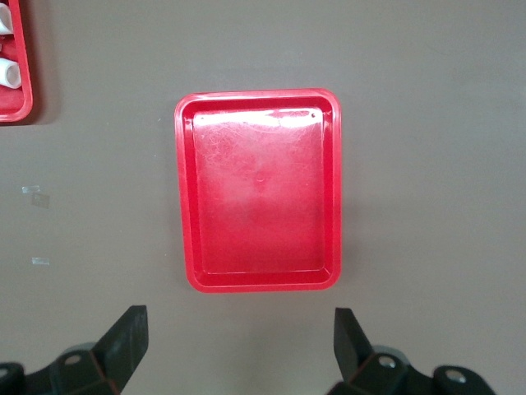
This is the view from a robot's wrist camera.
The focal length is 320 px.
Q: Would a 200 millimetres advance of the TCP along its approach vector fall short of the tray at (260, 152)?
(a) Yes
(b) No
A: a
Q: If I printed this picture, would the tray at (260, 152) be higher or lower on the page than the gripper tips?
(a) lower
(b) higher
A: b
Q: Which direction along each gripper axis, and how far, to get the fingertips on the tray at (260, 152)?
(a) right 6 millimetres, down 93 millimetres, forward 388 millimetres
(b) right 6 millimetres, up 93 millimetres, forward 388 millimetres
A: b
